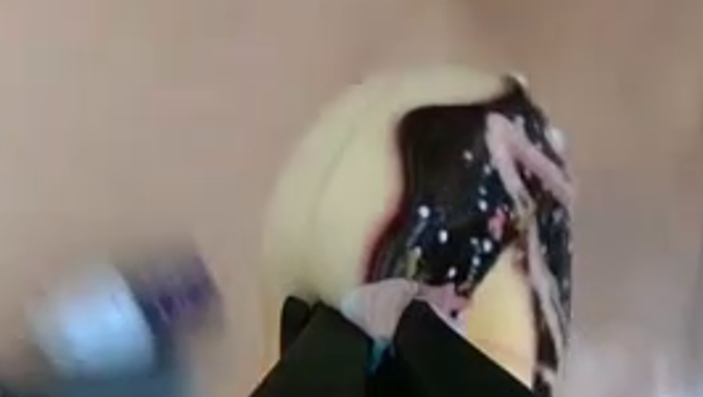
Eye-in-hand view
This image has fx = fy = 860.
- measured depth of point (477, 276): 0.118 m
- camera-to-point (318, 72) distance: 0.298 m
- range point (109, 377) to point (477, 276): 0.146 m
- point (577, 337) depth (from camera): 0.347 m
- point (128, 30) camera range: 0.258 m
- distance from camera to point (114, 136): 0.248 m
- point (273, 165) to point (128, 30) straight line: 0.063 m
